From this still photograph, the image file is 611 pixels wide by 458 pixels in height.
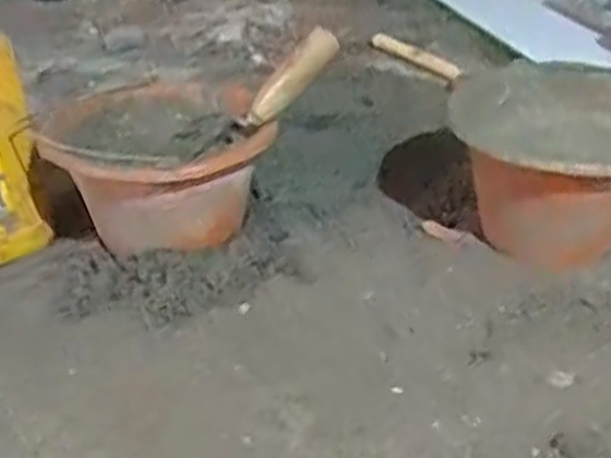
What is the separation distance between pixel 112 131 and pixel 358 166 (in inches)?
13.24

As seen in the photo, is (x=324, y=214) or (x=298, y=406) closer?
(x=298, y=406)

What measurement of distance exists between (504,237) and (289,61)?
0.310m

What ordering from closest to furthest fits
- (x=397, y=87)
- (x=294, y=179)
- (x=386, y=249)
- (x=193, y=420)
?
1. (x=193, y=420)
2. (x=386, y=249)
3. (x=294, y=179)
4. (x=397, y=87)

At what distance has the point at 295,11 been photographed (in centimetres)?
164.8

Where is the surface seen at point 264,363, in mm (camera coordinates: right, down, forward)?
(-40, 133, 847)

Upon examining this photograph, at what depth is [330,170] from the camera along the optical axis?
1166mm

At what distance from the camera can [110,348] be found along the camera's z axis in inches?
34.08

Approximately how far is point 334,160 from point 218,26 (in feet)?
2.244

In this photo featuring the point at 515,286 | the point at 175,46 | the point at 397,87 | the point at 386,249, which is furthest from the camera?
the point at 175,46

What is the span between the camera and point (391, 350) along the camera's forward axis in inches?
33.94

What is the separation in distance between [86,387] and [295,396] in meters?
0.200

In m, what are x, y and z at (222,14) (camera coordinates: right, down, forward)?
(-0.174, -0.448, 1.799)

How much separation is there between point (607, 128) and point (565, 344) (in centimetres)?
28.7

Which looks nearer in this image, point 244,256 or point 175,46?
point 244,256

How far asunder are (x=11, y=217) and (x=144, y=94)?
21.3 cm

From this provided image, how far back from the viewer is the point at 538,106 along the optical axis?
1.018 m

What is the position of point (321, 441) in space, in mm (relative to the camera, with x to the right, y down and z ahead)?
(14, 191, 769)

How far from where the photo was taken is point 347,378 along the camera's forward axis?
0.830m

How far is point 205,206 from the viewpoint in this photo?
0.928m

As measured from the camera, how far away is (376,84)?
140.3 cm

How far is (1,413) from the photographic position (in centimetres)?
80.6
